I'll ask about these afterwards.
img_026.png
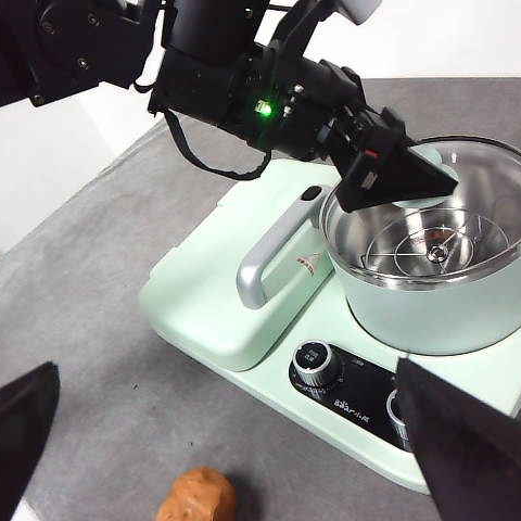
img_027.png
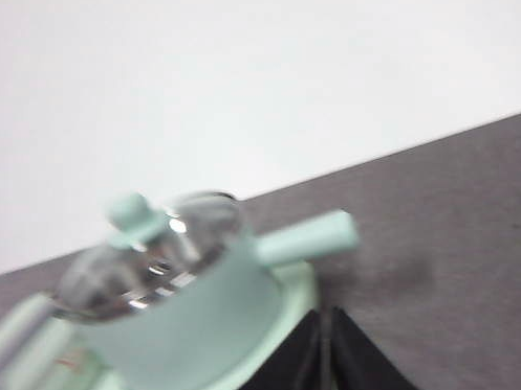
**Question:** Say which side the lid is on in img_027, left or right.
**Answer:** left

